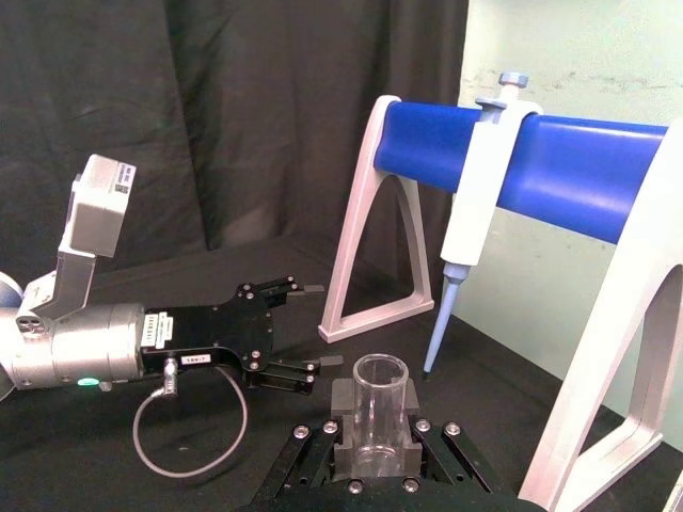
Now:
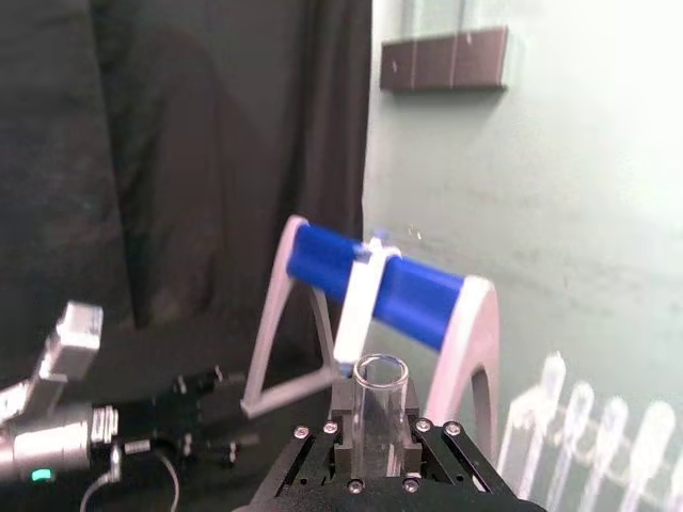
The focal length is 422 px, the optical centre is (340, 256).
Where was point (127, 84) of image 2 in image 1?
out of view
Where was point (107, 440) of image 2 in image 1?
[159, 347]
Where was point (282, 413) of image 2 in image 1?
[368, 336]
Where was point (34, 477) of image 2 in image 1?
[80, 383]
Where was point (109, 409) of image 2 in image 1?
[163, 313]
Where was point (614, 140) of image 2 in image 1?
out of view
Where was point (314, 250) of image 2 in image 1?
[410, 131]
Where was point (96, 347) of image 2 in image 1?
[123, 211]
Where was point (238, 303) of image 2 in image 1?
[314, 227]
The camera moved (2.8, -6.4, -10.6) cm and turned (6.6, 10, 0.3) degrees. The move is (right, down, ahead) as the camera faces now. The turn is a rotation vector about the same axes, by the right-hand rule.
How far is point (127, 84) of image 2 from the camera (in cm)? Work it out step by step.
In image 1: out of view, so can't triangulate
Depth by eye ≈ 68.3 cm
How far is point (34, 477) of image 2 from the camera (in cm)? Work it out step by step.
In image 1: (80, 383)
Lens distortion: small
With the camera's turn undone = (80, 383) rotated by (-6.6, -10, -0.3) degrees = (-51, 463)
Shift in x = -51 - 34 = -85 px
Pixels from centre = -51 - 340 = -391 px
Depth = (focal length · move right - pixels from centre · move ahead) / shift = (422 · 2.8 - (-391) · (-10.6)) / (-85) = (1181.6 - 4144.6) / (-85) = -2963 / (-85) = 34.9 cm
